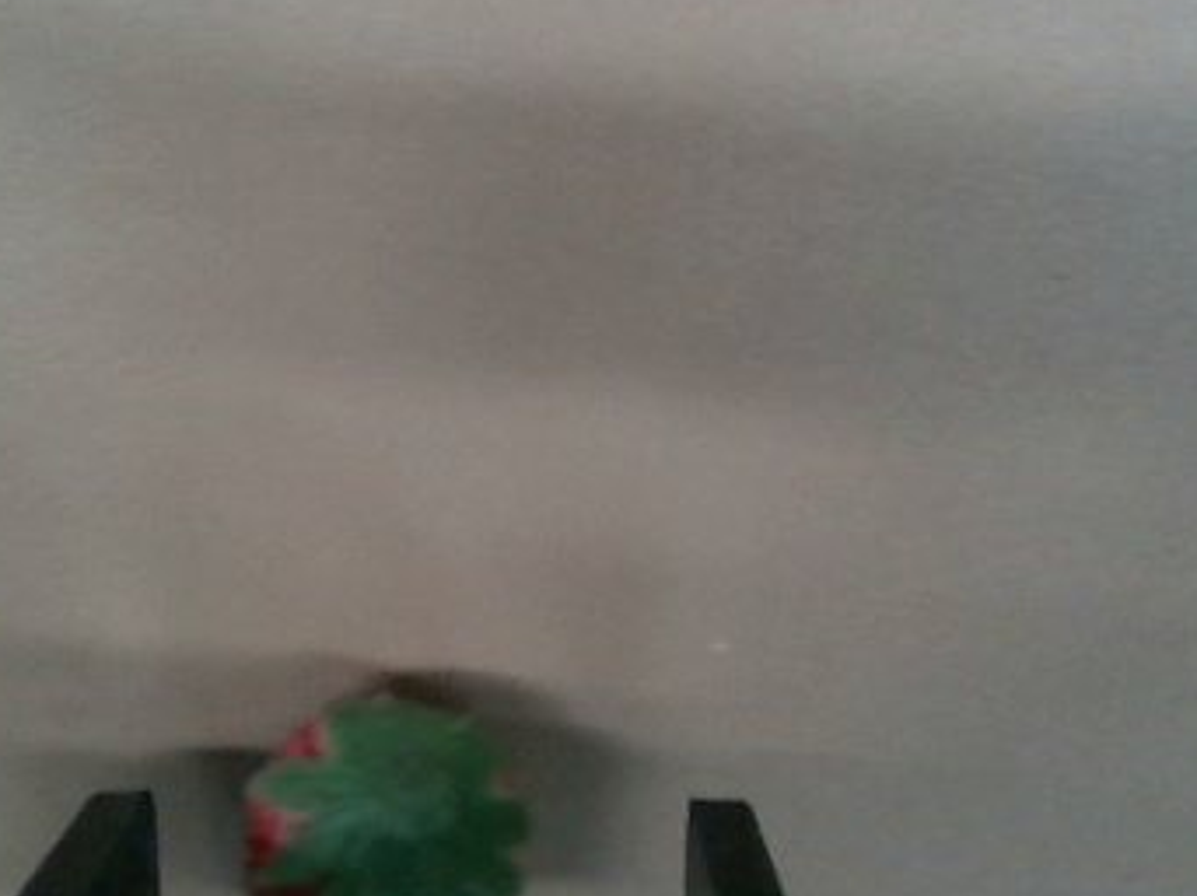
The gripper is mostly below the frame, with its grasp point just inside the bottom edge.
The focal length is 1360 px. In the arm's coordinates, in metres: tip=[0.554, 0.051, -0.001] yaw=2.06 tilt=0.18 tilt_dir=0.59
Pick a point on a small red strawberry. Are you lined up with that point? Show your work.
Small red strawberry: at (383, 820)
Where the gripper would land: (430, 862)
Gap right in the picture ~ -0.004 m
Gap up in the picture ~ 0.016 m
Picture right, in the arm's axes = (cos(yaw), sin(yaw)) = (cos(2.06), sin(2.06)) = (-0.470, 0.883)
Picture up, in the arm's axes = (-sin(yaw), cos(yaw)) = (-0.883, -0.470)
Move = gap right * picture right + gap up * picture up = -0.004 * (-0.470, 0.883) + 0.016 * (-0.883, -0.470) = (-0.012, -0.011) m
Goal = tip + move = (0.554, 0.051) + (-0.012, -0.011) = (0.542, 0.040) m
Distance to move = sqrt((-0.012)**2 + (-0.011)**2) = 0.016 m
Lined up (within 0.02 m)? 0.016 < 0.02, so yes
